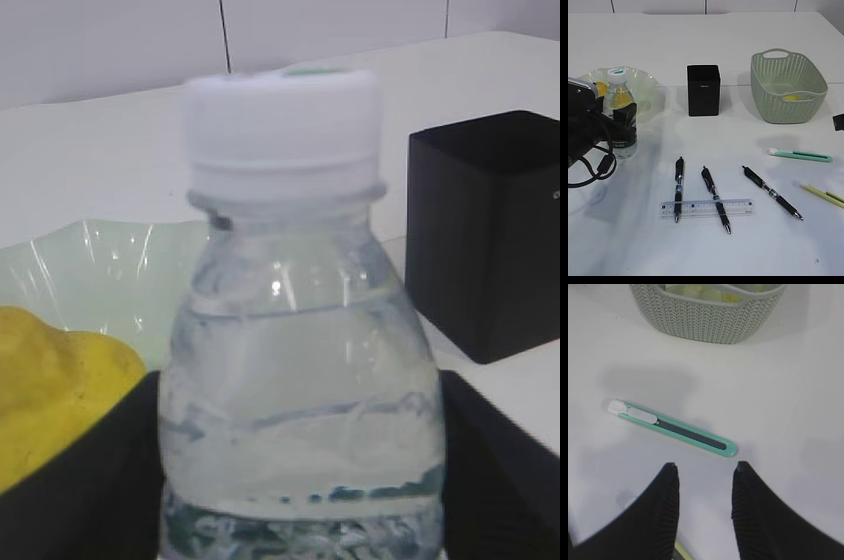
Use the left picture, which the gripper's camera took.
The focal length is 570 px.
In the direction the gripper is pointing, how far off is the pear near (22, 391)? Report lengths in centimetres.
Roughly 6.9 centimetres.
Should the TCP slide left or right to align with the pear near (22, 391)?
It's left for the pear near (22, 391).
